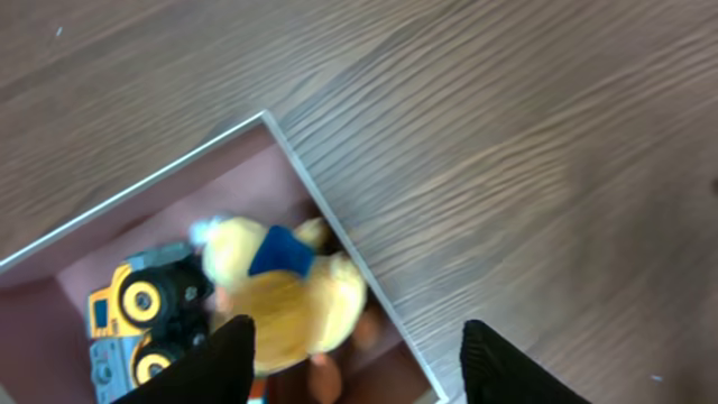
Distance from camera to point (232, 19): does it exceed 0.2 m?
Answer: yes
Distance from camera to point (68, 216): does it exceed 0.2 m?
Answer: yes
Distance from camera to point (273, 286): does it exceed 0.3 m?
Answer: no
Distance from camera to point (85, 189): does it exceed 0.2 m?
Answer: yes
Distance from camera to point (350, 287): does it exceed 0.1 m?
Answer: yes
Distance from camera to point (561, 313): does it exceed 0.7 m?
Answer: no
